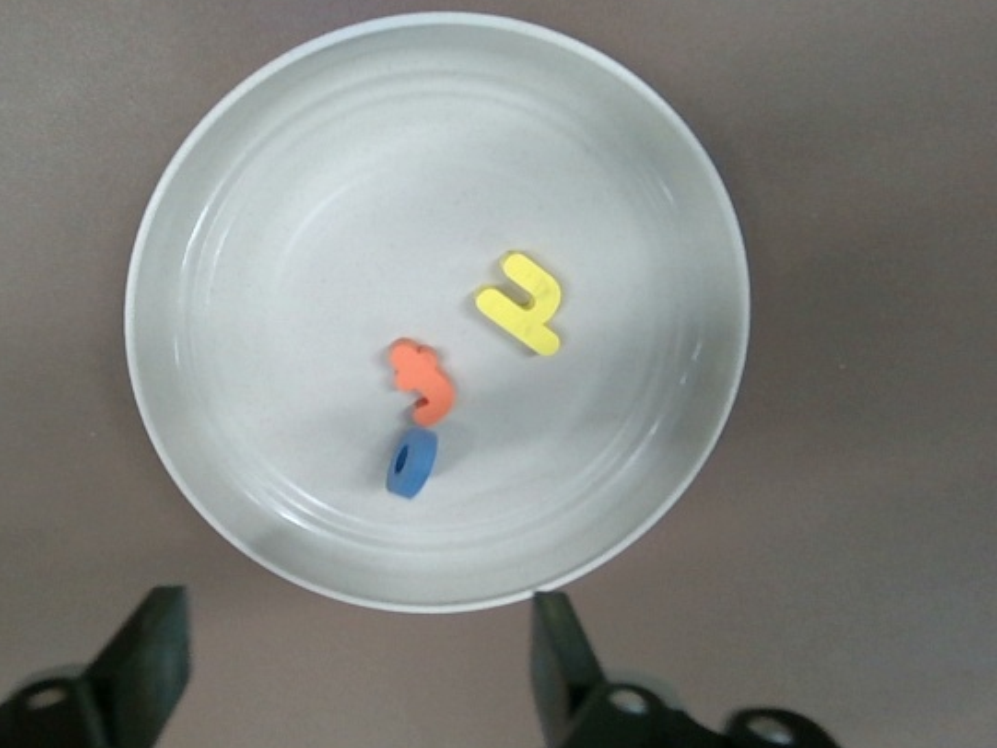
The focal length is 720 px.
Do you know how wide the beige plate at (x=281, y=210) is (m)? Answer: To fit around the beige plate at (x=281, y=210), the fingers should spread 0.196 metres.
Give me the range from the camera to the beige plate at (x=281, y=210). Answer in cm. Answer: The beige plate at (x=281, y=210) appears at a camera distance of 23.0 centimetres.
